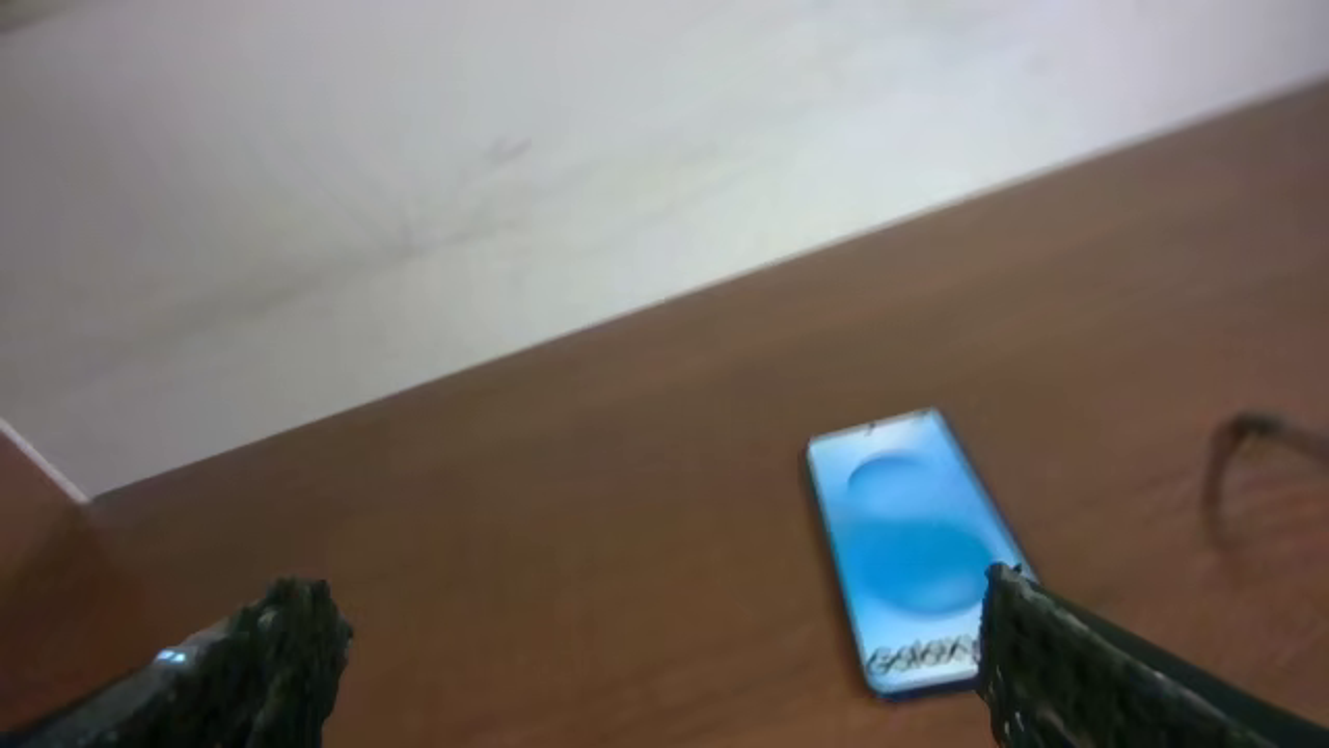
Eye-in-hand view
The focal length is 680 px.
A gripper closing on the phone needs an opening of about 7cm.
